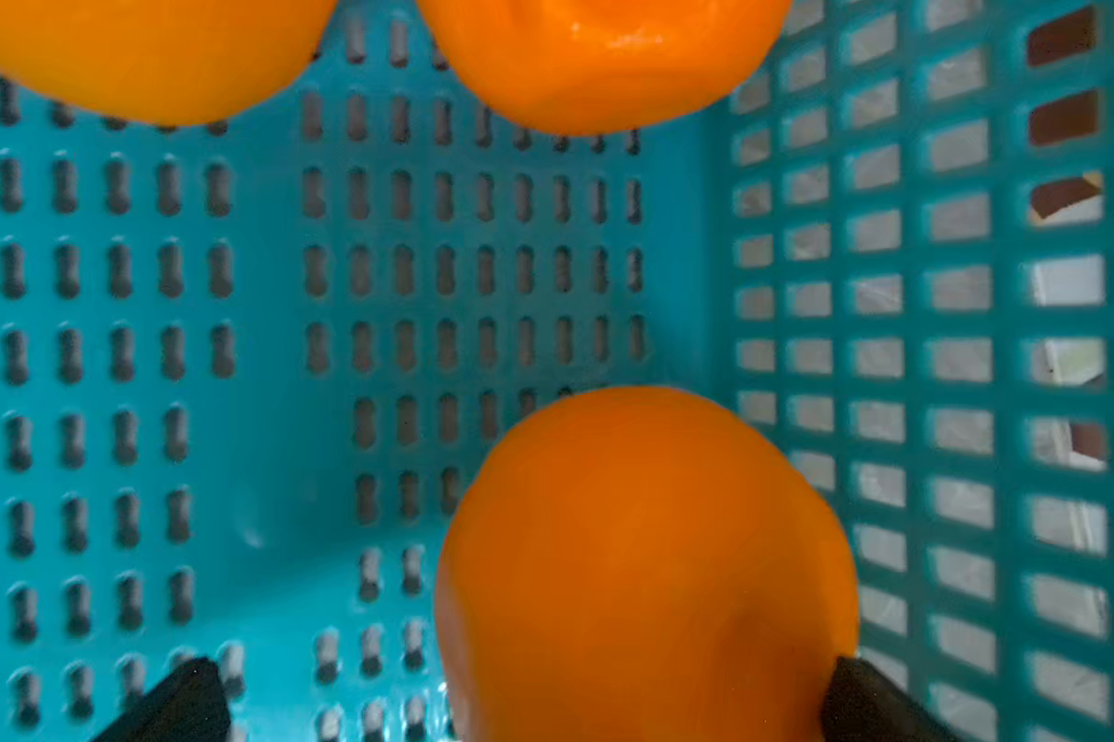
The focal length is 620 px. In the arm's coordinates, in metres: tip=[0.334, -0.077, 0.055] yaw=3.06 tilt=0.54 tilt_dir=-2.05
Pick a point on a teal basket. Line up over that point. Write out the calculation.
Teal basket: at (20, 327)
Going straight down, the gripper lands at: (523, 696)
Offset right in the image ≈ -0.088 m
Offset up in the image ≈ 0.054 m
Image right, in the arm's axes = (cos(yaw), sin(yaw)) = (cos(3.06), sin(3.06)) = (-0.997, 0.082)
Image up, in the arm's axes = (-sin(yaw), cos(yaw)) = (-0.082, -0.997)
Move = offset right × image right + offset up × image up = -0.088 × (-0.997, 0.082) + 0.054 × (-0.082, -0.997) = (0.083, -0.061) m
Goal = tip + move = (0.334, -0.077) + (0.083, -0.061) = (0.417, -0.138) m
Distance to move = √(0.083² + (-0.061)²) = 0.103 m
Lined up before the move (within 0.02 m)? 0.103 ≥ 0.02, so no
